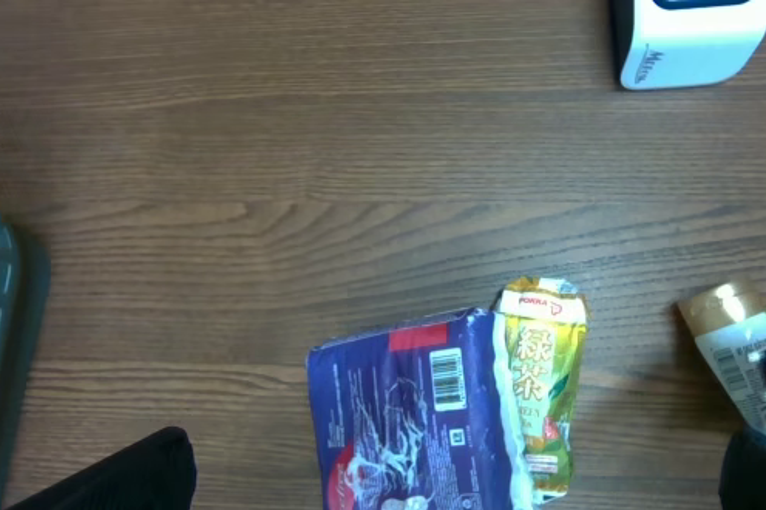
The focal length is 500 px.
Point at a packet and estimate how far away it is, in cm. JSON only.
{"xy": [541, 302], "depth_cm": 32.7}
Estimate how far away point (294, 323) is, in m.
0.372
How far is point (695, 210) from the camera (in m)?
0.369
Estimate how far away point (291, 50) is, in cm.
40.7
